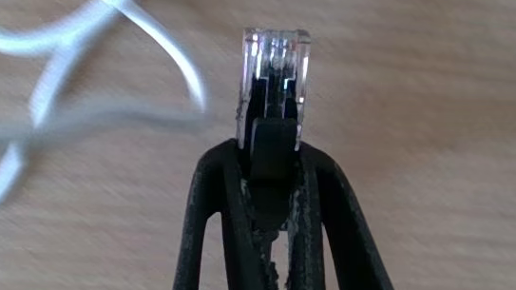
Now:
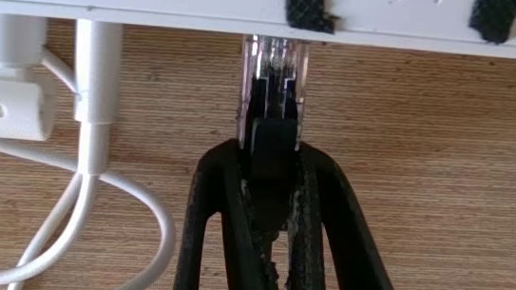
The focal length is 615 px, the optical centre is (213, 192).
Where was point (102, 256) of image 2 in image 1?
[148, 48]
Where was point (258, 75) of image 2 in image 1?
on the gripper
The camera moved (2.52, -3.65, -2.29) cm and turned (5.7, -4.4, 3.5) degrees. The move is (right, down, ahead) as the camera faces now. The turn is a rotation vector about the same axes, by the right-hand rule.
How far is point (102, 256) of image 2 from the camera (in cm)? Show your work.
In image 1: (148, 48)
Lens distortion: small
Without the rotation = (148, 48) rotated by (-5.7, 4.4, -3.5) degrees = (190, 115)
Parallax in y = 115 - 256 = -141 px
Pixels from centre = 115 - 192 = -77 px
Depth = (focal length × move down - pixels from centre × move ahead) / parallax = (615 × (-3.65) - (-77) × (-2.29)) / (-141) = (-2244.75 - 176.33) / (-141) = -2421.08 / (-141) = 17.2 cm
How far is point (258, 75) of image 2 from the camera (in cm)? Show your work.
In image 1: it moves with the camera, so can't triangulate
Depth ≈ 12.3 cm
